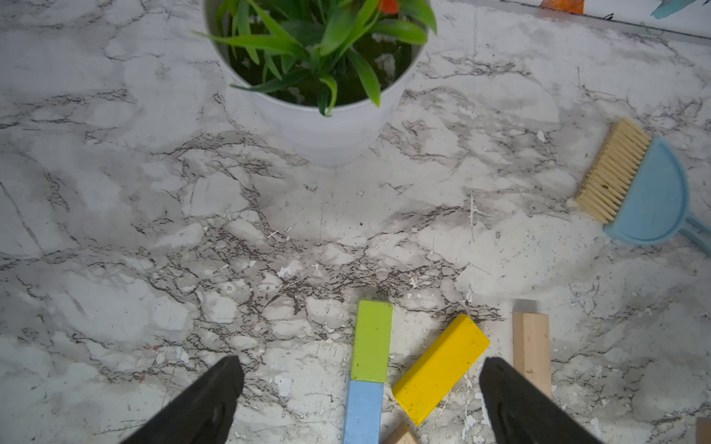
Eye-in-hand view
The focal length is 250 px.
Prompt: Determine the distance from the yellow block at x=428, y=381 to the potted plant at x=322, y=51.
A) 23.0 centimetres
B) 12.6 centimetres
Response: A

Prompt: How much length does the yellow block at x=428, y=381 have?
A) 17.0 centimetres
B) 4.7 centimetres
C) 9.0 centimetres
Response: C

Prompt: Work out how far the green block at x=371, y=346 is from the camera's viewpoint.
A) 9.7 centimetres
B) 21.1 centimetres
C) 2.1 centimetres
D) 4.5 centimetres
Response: B

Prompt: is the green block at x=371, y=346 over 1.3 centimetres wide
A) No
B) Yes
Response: B

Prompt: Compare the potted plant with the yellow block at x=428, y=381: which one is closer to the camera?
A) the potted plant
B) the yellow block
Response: A

